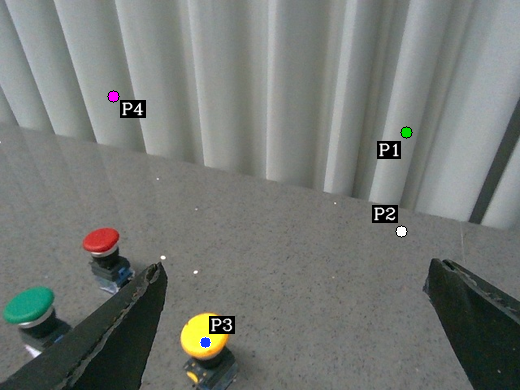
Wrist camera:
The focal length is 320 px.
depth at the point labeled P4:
68.3 centimetres
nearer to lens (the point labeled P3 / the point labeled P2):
The point labeled P3
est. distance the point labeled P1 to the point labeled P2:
15.6 centimetres
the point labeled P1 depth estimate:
51.2 centimetres
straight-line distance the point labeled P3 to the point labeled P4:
60.3 centimetres
